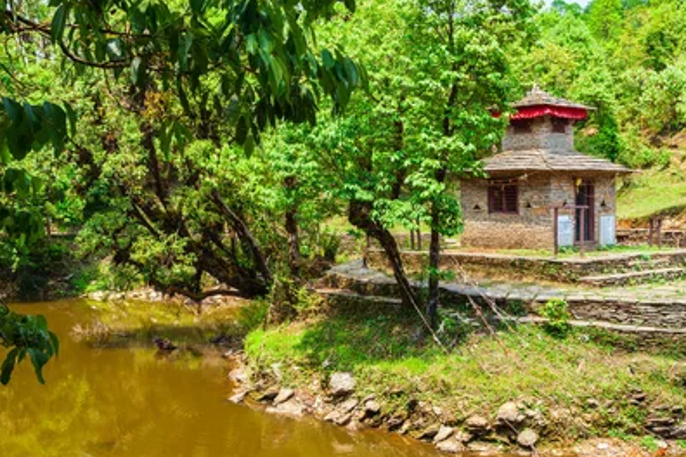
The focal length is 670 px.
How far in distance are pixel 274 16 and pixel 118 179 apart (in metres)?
16.3

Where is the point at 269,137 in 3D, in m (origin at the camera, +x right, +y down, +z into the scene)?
(-1.71, -2.11, 15.37)

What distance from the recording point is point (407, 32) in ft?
45.4

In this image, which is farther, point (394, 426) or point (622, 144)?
point (622, 144)

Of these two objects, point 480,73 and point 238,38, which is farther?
point 480,73

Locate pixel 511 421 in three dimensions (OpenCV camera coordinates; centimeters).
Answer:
(286, 327, 1160)

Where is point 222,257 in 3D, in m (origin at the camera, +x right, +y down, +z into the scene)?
(-3.67, 0.86, 20.35)

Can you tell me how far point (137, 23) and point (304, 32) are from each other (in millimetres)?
827

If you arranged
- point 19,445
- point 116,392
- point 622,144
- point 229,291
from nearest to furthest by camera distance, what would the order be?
1. point 19,445
2. point 116,392
3. point 229,291
4. point 622,144

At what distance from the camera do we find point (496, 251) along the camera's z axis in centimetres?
1969

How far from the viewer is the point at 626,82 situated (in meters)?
31.4

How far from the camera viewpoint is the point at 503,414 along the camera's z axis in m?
11.7

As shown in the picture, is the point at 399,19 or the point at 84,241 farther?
the point at 84,241

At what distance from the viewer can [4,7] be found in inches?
137

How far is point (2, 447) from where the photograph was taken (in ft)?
39.9

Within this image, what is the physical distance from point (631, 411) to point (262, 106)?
430 inches

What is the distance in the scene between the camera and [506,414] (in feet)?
38.2

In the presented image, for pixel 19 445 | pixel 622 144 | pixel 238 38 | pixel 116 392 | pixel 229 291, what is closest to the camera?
pixel 238 38

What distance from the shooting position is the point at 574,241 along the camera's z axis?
1957 cm

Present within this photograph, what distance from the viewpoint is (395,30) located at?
14523mm

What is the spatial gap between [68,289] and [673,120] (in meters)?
24.9

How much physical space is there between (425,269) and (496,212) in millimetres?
3552

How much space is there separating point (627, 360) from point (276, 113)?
11.5m
